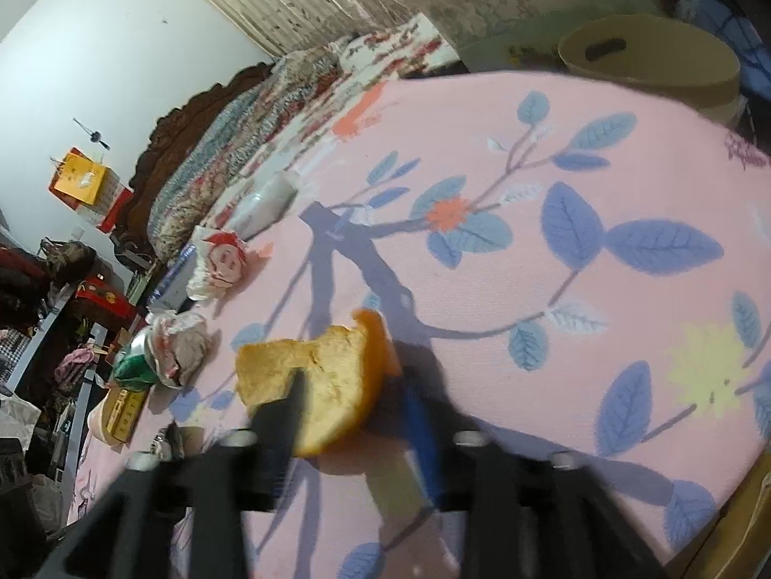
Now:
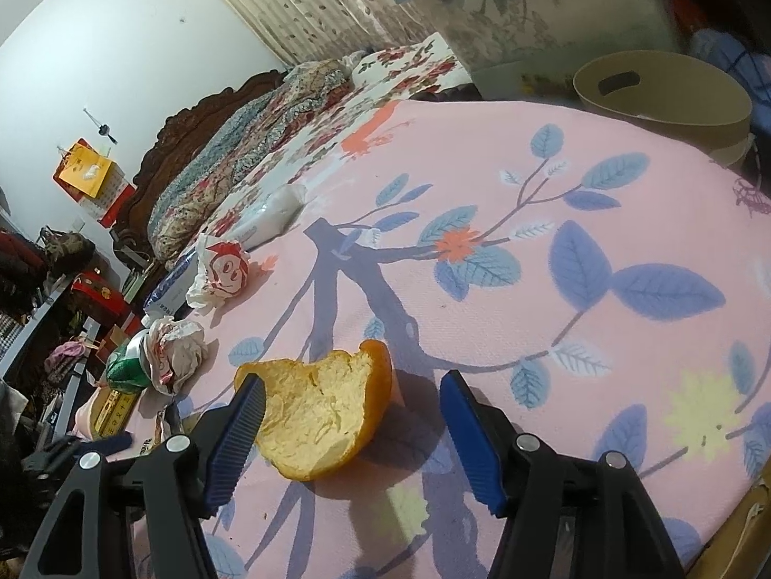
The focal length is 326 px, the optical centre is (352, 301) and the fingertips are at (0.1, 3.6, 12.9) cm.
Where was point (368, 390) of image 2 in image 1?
[365, 362]
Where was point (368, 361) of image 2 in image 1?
[365, 334]
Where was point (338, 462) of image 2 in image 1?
[340, 437]
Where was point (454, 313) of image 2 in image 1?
[448, 281]
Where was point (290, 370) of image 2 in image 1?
[290, 349]
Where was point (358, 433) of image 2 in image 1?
[358, 406]
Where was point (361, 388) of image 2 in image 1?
[359, 362]
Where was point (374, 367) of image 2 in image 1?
[369, 339]
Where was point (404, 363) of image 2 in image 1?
[401, 333]
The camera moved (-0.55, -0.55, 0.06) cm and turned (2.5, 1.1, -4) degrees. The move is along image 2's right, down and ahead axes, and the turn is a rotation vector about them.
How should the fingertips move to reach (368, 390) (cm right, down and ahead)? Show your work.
Match in image 1: (365, 362)
Lens distortion: small
With the camera's turn undone = (365, 362) rotated by (-2.5, -1.1, 4) degrees = (354, 377)
Parallax in x = 354 - 368 = -14 px
Pixels from centre = 354 - 352 = 2 px
Depth = (focal length * move right - pixels from centre * move ahead) / parallax = (326 * (-0.55) - 2 * 0.06) / (-14) = (-179.3 - 0.12) / (-14) = -179.42 / (-14) = 12.8 cm
Right of the camera = (x - centre x) * depth / focal length = (368 - 352) * 12.8 / 326 = 0.6 cm
Down from the camera = (y - centre y) * depth / focal length = (390 - 301) * 12.8 / 326 = 3.5 cm
From the fingertips = (right, down, depth) - fingertips = (0.6, 3.5, 12.8) - (0.1, 3.6, 12.9) = (0.5, -0.1, -0.1) cm
Would the fingertips close on that exact spot? yes
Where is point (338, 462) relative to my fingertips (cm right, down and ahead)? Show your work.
Match in image 1: (340, 437)
Lens distortion: small
With the camera's turn undone = (340, 437) rotated by (-2.5, -1.1, 4) degrees = (323, 453)
Parallax in x = 323 - 338 = -15 px
Pixels from centre = 323 - 352 = -29 px
Depth = (focal length * move right - pixels from centre * move ahead) / parallax = (326 * (-0.55) - (-29) * 0.06) / (-15) = (-179.3 - (-1.74)) / (-15) = -177.56 / (-15) = 11.8 cm
Right of the camera: about -0.6 cm
Down from the camera: about 6.4 cm
From the fingertips = (right, down, depth) - fingertips = (-0.6, 6.4, 11.8) - (0.1, 3.6, 12.9) = (-0.7, 2.8, -1.1) cm
Would the fingertips close on that exact spot? no
